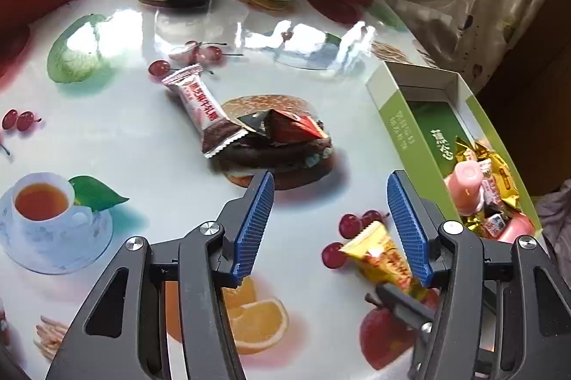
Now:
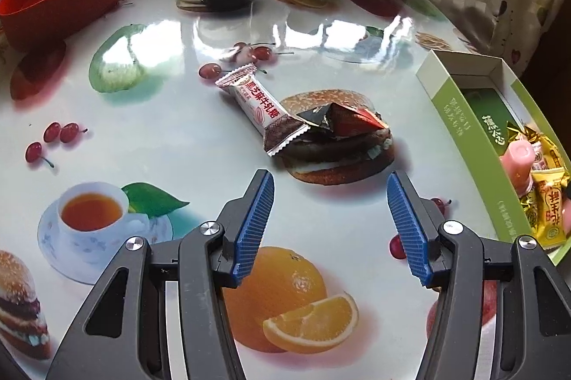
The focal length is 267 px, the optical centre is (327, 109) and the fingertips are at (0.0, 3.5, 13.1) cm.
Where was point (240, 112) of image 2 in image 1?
[183, 112]
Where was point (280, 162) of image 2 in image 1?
[217, 164]
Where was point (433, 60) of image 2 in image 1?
[383, 71]
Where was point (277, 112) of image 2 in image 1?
[216, 115]
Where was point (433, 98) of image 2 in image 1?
[380, 109]
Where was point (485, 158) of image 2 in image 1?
[427, 174]
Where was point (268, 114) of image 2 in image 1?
[208, 116]
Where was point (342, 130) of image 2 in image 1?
[280, 137]
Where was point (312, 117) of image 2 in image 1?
[251, 122]
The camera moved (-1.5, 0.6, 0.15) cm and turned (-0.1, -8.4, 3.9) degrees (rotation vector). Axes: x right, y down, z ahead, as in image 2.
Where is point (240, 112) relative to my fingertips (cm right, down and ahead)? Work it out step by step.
Match in image 1: (183, 112)
Lens distortion: too large to triangulate
Estimated depth ~ 18.9 cm
Right of the camera ~ -6.4 cm
Down from the camera ~ 0.2 cm
Offset = (right, down, depth) - fingertips = (-6.4, 0.2, 18.9) - (0.0, 3.5, 13.1) = (-6.4, -3.3, 5.8) cm
Between the fingers? no
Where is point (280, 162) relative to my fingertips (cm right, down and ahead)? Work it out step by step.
Match in image 1: (217, 164)
Lens distortion: too large to triangulate
Estimated depth ~ 17.4 cm
Right of the camera = (x - centre x) * depth / focal length = (280 - 327) * 17.4 / 267 = -3.1 cm
Down from the camera = (y - centre y) * depth / focal length = (162 - 109) * 17.4 / 267 = 3.5 cm
Offset = (right, down, depth) - fingertips = (-3.1, 3.5, 17.4) - (0.0, 3.5, 13.1) = (-3.1, 0.0, 4.3) cm
Between the fingers? no
